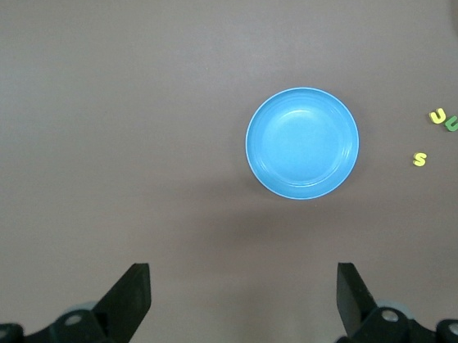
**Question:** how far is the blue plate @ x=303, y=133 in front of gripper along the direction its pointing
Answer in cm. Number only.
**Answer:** 41.2

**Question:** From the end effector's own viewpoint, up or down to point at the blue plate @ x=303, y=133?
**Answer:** up

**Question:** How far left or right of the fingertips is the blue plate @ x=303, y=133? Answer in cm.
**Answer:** right: 7.9

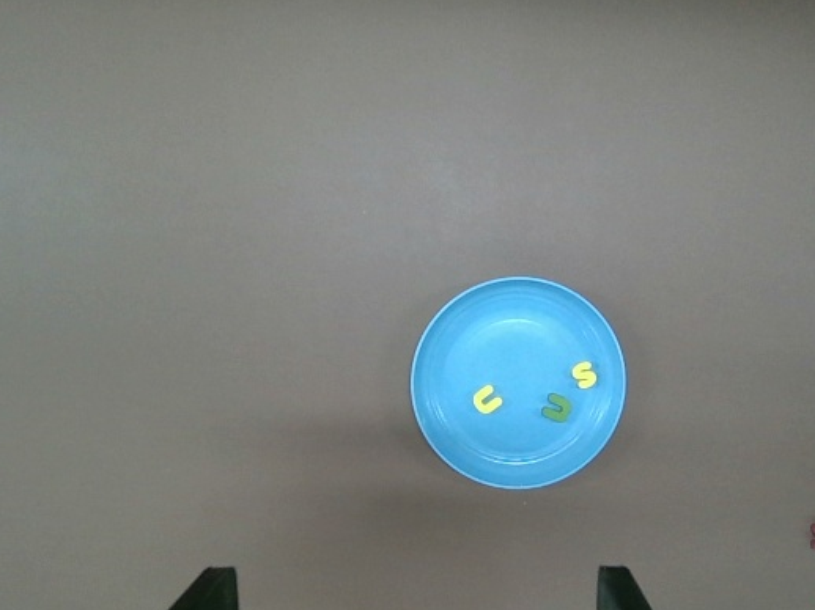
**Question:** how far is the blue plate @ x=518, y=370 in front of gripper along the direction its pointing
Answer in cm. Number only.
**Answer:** 41.6

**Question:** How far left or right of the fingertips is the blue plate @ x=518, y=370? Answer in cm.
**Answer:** right: 6.7

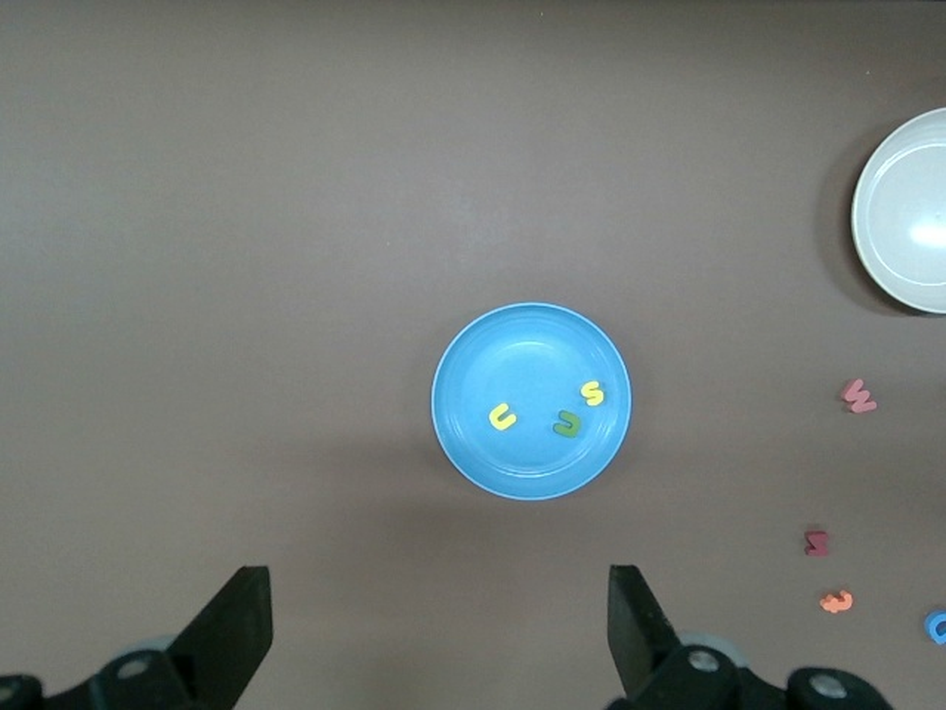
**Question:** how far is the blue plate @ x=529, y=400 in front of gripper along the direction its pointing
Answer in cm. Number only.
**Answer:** 42.2

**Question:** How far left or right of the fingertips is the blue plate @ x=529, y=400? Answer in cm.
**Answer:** right: 6.3

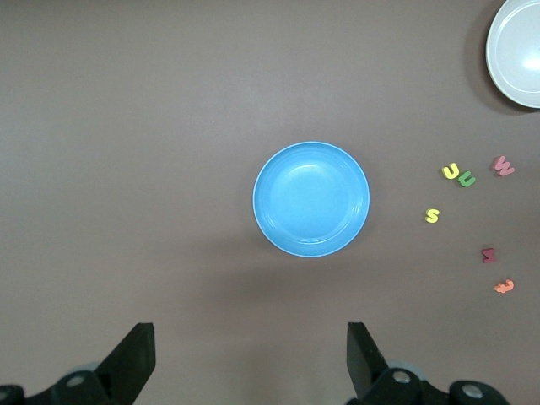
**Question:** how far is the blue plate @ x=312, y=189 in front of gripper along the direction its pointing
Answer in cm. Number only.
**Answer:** 41.2

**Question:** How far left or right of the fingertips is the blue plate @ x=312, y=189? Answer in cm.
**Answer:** right: 7.9

